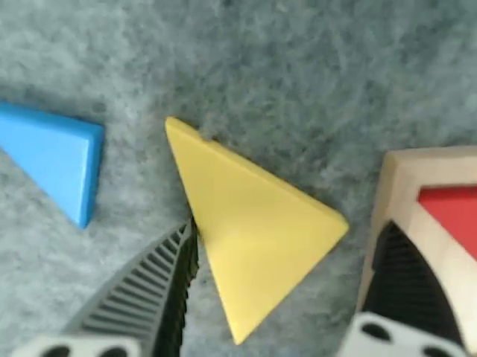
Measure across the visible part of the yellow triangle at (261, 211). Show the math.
Real span ≈ 3.8 cm
Edges: (200, 232), (309, 196)
Apparent span = √((309 − 200)² + (232 − 196)²) = 115 px
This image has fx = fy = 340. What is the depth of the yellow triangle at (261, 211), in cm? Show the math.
Distance = focal length × real span ÷ apparent span = 340 × 3.8 ÷ 115 = 11.2 cm
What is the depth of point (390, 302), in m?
0.08
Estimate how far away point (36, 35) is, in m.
0.09
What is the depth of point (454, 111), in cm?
9.6
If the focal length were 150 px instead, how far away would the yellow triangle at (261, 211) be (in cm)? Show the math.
Distance = focal length × real span ÷ apparent span = 150 × 3.8 ÷ 115 = 5.0 cm
